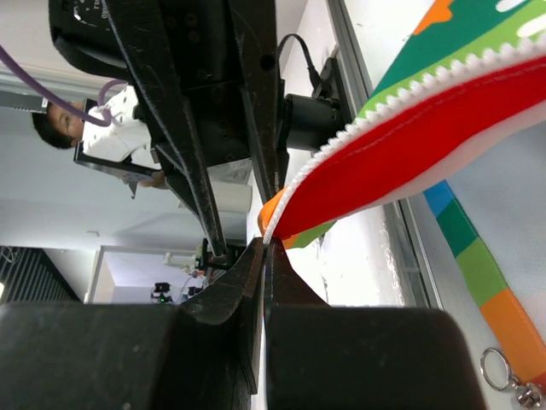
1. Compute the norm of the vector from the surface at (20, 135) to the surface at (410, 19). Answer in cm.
roughly 259.0 centimeters
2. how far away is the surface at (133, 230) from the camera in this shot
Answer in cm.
Depth: 258.6 centimeters.
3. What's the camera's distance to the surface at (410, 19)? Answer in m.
It's 0.289 meters away.
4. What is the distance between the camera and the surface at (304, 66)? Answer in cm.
Estimated at 57.6 centimeters.
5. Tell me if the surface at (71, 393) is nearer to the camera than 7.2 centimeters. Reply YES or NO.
YES
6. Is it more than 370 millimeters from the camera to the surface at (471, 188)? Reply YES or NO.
NO
